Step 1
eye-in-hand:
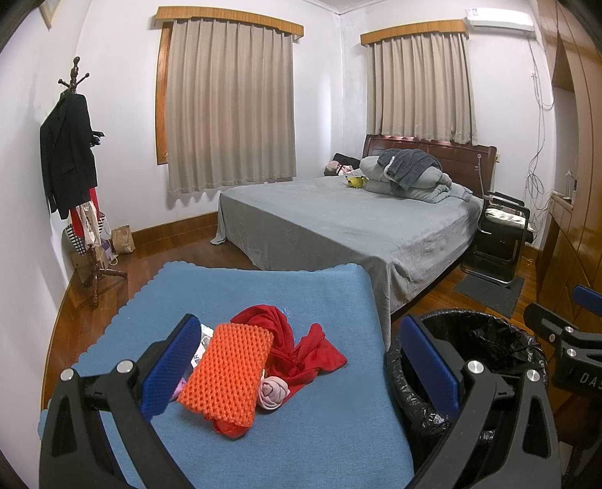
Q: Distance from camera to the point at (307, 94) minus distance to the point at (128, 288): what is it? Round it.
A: 1.4 m
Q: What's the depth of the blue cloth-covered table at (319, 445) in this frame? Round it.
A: 0.2 m
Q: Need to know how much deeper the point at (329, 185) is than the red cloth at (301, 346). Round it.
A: 1.9 m
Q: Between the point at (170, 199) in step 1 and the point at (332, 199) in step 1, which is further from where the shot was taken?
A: the point at (170, 199) in step 1
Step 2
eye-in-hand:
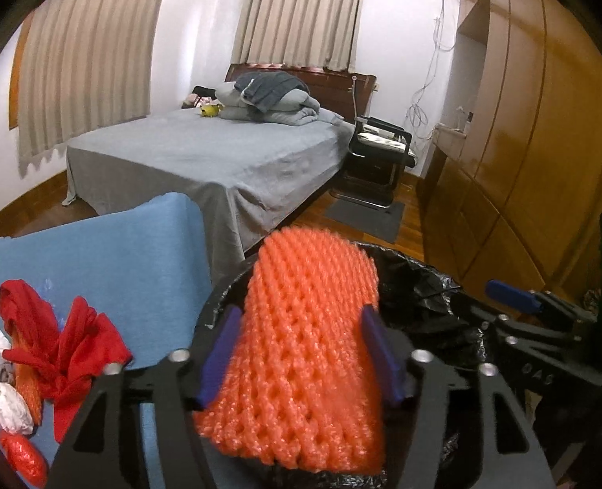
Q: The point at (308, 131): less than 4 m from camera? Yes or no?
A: yes
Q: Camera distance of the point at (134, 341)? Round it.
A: 0.2 m
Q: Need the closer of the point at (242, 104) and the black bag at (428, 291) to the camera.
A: the black bag at (428, 291)
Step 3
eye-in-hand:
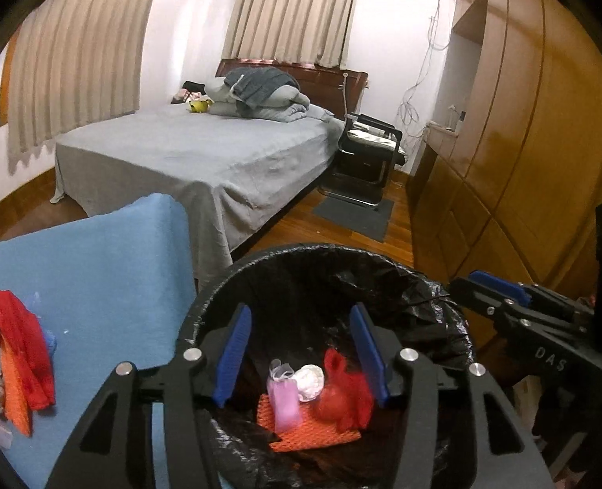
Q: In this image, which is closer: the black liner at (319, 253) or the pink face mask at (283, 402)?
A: the pink face mask
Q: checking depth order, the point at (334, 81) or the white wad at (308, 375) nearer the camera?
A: the white wad at (308, 375)
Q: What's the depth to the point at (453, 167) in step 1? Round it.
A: 2.2 m
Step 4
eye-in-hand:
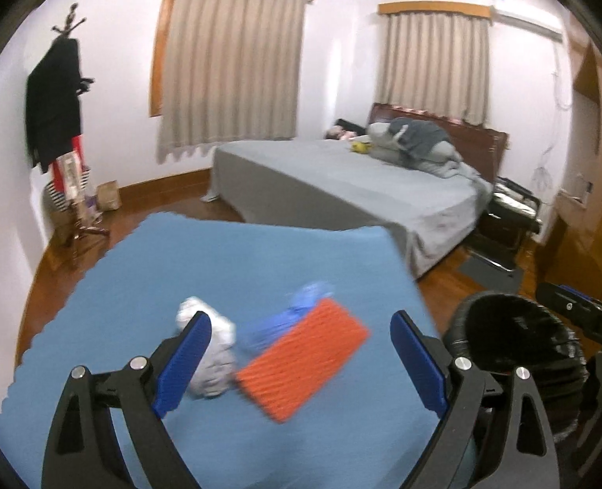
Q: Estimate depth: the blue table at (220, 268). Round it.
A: 0.4 m
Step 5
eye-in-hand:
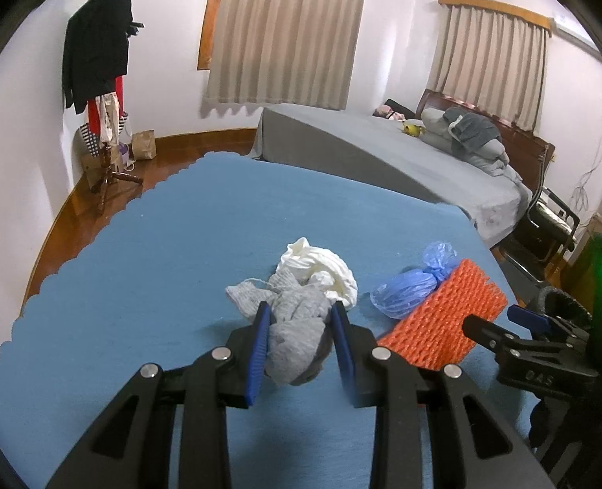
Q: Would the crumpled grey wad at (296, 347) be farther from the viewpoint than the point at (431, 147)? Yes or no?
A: no
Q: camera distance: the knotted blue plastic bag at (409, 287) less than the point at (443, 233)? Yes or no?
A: yes
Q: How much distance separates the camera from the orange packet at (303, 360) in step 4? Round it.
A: 0.2 m
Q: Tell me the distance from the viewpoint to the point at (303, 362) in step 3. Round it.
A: 0.3 m
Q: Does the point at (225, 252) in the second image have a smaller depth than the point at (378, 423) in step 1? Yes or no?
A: no
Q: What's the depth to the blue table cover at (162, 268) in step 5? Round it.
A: 0.2 m
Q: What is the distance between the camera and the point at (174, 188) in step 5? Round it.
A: 0.4 m
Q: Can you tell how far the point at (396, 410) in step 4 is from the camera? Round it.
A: 0.2 m
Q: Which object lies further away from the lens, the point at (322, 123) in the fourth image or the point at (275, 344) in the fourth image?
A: the point at (322, 123) in the fourth image
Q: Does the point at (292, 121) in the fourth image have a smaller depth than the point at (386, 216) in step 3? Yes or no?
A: no
